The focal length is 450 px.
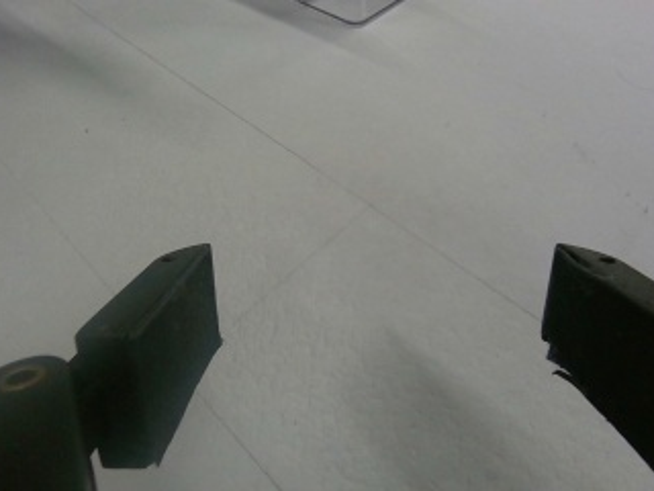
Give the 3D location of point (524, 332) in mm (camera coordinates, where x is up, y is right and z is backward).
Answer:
(-29, 66, -146)

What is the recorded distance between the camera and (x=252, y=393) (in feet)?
0.455

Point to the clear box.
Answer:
(348, 7)

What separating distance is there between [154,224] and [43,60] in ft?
0.485

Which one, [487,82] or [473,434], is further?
[487,82]

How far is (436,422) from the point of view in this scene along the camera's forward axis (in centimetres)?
13.2

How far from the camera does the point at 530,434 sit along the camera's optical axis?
0.423ft

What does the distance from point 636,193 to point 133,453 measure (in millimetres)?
199

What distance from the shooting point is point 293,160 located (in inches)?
7.70

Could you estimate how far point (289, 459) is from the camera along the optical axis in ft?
0.419

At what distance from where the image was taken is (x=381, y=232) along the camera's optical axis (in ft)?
0.563

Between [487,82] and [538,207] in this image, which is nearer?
[538,207]

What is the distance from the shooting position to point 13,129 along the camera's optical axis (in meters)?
0.216

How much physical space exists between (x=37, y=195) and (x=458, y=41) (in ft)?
0.730

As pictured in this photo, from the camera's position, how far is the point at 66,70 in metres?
0.243

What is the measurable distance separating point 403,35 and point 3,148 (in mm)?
210

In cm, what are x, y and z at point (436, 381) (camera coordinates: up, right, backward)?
(-4.3, 3.4, -13.9)

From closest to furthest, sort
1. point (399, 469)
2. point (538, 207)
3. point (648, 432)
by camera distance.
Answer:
1. point (648, 432)
2. point (399, 469)
3. point (538, 207)
